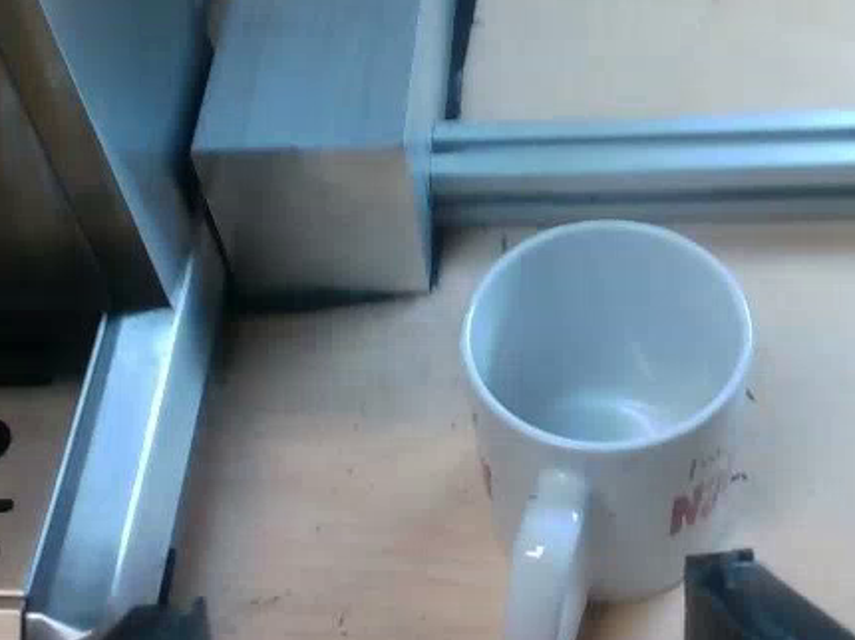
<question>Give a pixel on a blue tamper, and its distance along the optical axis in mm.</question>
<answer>I can't tell, because I don't see any blue tamper.</answer>
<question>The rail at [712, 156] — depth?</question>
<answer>459 mm.</answer>
